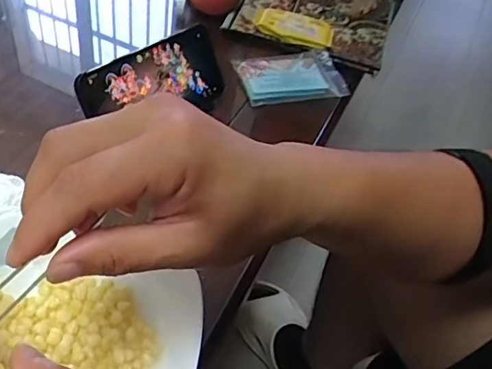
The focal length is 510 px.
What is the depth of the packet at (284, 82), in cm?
59.4
